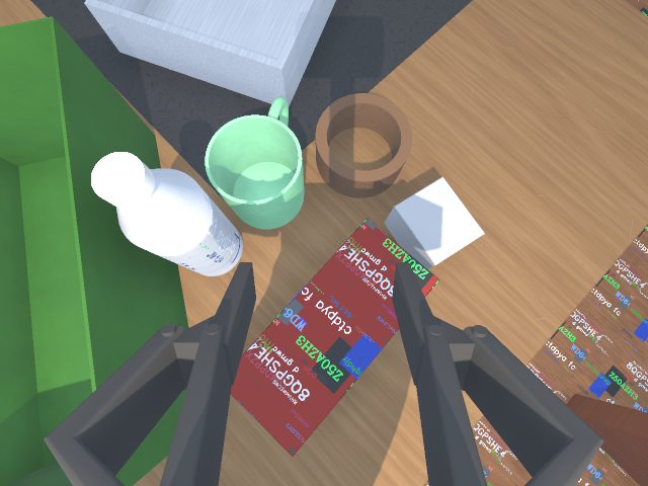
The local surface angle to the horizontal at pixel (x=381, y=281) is 0°.
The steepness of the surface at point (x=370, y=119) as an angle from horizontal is 90°.
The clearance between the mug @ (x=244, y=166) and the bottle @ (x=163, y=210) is 1 cm.
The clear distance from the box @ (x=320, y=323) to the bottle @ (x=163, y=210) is 8 cm.
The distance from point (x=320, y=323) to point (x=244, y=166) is 20 cm.
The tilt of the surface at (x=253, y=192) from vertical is 90°.
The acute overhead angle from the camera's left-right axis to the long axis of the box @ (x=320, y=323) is 48°.
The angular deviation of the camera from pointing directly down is 13°.
